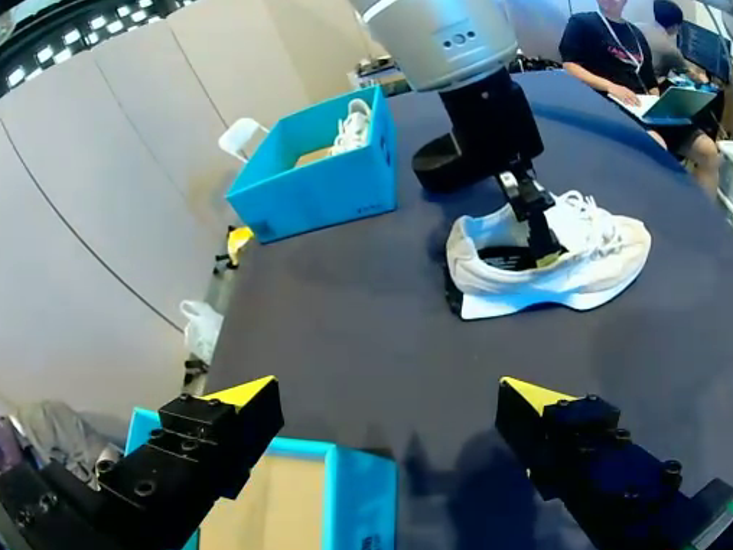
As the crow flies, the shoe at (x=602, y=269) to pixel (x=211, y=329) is 168.1 cm.
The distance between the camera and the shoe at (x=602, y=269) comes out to 27.2 cm.
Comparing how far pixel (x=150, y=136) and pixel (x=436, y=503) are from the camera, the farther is pixel (x=150, y=136).
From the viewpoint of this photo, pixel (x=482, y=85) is 17.9 cm away.
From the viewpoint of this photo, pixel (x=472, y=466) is 25.5 cm away.
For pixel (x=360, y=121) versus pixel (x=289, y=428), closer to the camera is pixel (x=289, y=428).
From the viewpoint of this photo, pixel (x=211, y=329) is 149.3 cm away.
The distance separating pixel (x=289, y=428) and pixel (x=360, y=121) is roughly 59.0 cm.
